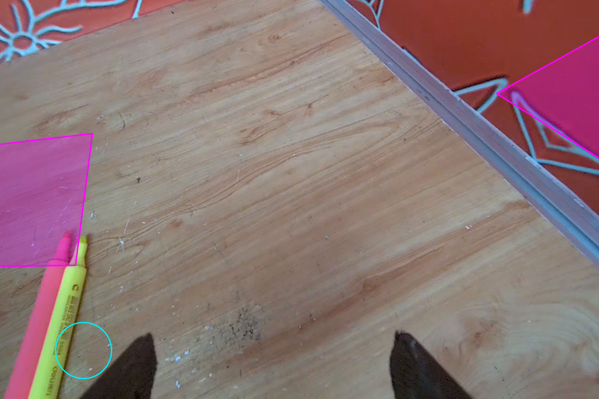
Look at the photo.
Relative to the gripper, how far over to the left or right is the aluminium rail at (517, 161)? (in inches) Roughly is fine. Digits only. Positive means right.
+10
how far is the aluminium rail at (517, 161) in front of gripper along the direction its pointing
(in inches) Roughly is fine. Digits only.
9
